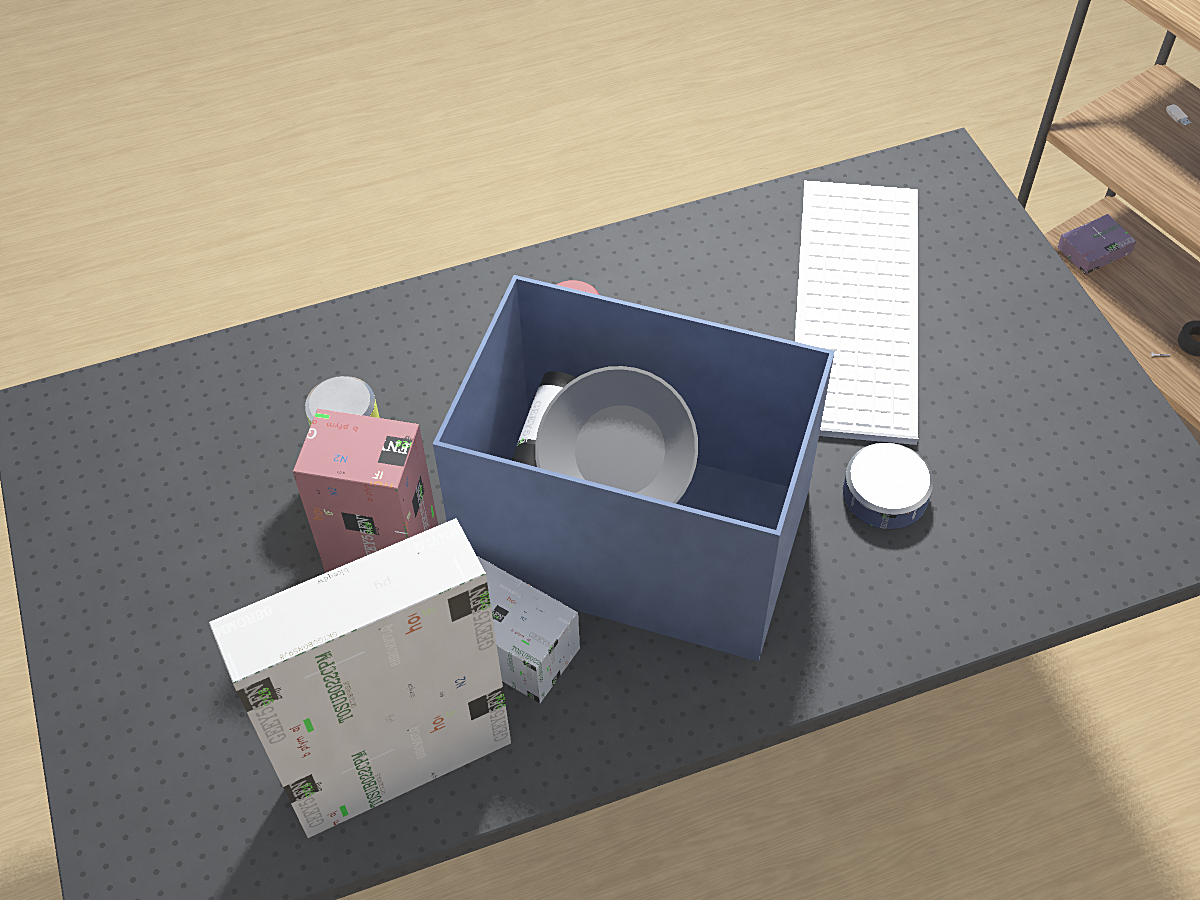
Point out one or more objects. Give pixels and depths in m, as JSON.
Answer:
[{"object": "box", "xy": [363, 485], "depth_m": 1.263}, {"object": "keyboard", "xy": [862, 306], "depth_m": 1.576}]

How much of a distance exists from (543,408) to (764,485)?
0.843ft

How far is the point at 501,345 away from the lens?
134.0cm

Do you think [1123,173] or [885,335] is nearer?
[885,335]

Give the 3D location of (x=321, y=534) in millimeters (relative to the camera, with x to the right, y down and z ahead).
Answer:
(-258, 78, 1348)

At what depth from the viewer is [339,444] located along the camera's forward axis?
1.284 m

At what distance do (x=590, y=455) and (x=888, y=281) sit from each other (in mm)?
461

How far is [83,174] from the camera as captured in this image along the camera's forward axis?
283.4 cm

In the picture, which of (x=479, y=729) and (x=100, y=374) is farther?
(x=100, y=374)

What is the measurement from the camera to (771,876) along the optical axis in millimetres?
2017

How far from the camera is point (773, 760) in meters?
2.116

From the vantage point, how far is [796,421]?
1370mm

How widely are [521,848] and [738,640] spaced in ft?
2.775

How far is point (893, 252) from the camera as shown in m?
1.625

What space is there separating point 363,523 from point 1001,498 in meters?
0.628

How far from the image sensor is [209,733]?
131.5 cm

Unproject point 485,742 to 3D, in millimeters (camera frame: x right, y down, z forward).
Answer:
(-100, 257, 1278)

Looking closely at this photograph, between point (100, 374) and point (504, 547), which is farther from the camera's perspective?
point (100, 374)
